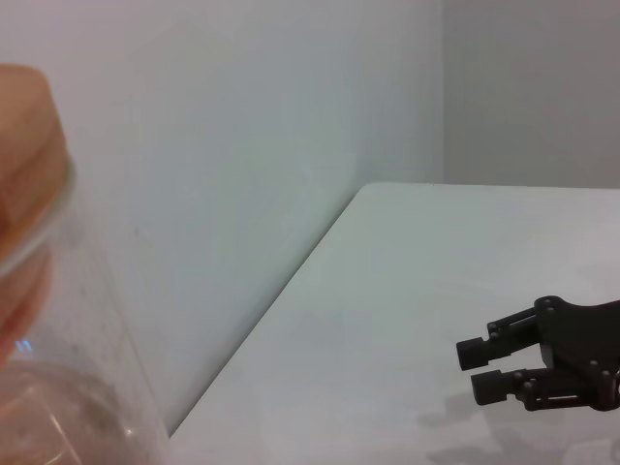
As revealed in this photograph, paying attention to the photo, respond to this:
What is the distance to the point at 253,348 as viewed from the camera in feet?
1.761

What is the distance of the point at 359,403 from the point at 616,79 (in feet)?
2.264

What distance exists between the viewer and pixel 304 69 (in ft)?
1.960

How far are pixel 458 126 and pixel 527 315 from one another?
0.663 metres

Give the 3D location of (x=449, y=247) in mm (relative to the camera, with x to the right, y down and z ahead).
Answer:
(160, 13, 651)

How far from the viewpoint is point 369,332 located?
0.538 m

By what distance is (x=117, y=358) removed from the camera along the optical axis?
16.01 inches

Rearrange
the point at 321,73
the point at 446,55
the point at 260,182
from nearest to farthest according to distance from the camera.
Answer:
the point at 260,182 → the point at 321,73 → the point at 446,55

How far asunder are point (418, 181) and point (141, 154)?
66.8 cm

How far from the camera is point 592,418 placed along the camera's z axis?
0.428 m

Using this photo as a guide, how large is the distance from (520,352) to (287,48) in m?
0.338

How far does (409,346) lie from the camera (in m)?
0.516

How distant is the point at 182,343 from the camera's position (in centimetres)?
48.2

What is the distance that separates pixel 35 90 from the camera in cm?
32.4

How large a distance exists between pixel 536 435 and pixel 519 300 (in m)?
0.158

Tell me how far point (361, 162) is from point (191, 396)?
39.5cm

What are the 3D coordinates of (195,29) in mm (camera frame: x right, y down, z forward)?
(-79, -151, 436)

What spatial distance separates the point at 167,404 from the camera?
47.5 cm

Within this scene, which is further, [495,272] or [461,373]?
[495,272]

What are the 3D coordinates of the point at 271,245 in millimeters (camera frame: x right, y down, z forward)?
(-32, 10, 592)

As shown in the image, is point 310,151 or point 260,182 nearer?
point 260,182

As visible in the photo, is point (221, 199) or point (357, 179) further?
point (357, 179)

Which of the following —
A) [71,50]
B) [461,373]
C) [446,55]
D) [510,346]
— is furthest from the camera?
[446,55]
